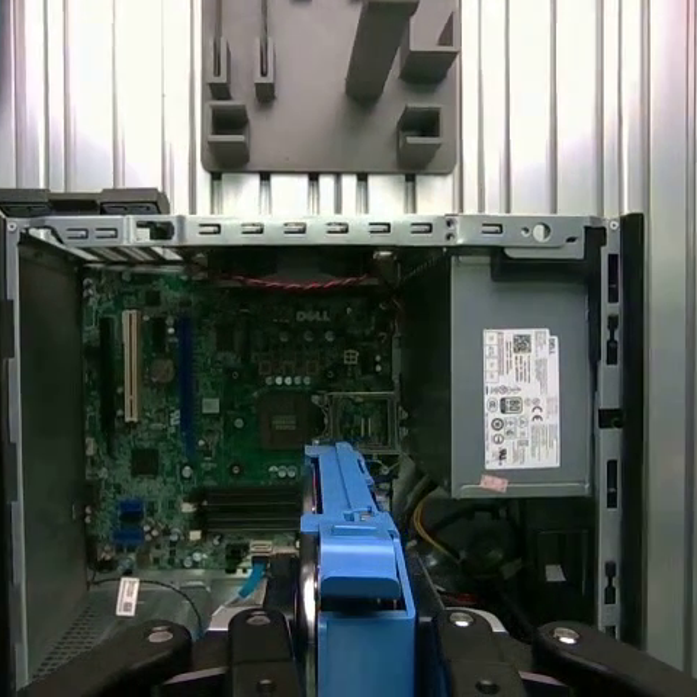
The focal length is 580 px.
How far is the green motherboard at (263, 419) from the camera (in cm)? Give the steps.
True size ≈ 24.5 cm
Edges: (86, 419), (398, 419)
Size in the image = 398 − 86 = 312 px
Depth = focal length × true size ÷ size in the image = 580 × 24.5 ÷ 312 = 45.5 cm
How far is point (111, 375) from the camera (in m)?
0.447
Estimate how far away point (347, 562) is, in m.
0.124
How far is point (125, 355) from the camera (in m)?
0.437
